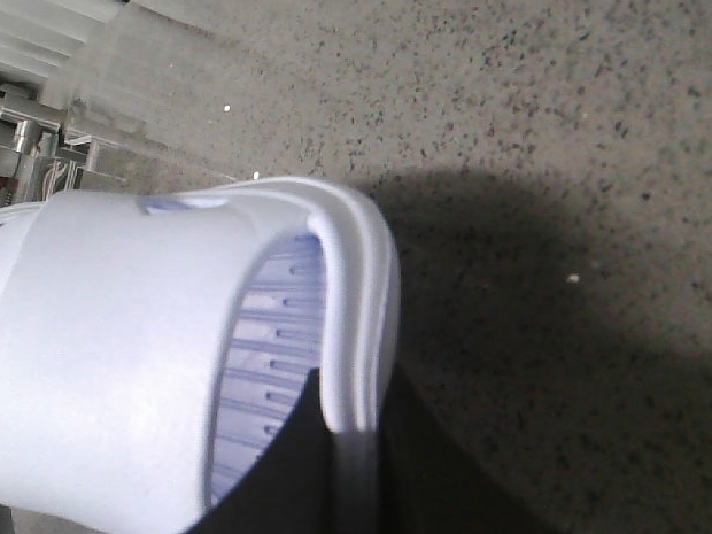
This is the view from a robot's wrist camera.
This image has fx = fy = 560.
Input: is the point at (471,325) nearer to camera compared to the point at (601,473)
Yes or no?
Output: no
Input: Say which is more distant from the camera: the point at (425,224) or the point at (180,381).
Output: the point at (425,224)
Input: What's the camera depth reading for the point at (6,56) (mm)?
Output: 1155 mm
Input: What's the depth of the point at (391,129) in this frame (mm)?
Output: 219 mm
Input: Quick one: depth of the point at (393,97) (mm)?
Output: 223 mm
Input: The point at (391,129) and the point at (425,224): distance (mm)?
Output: 49 mm
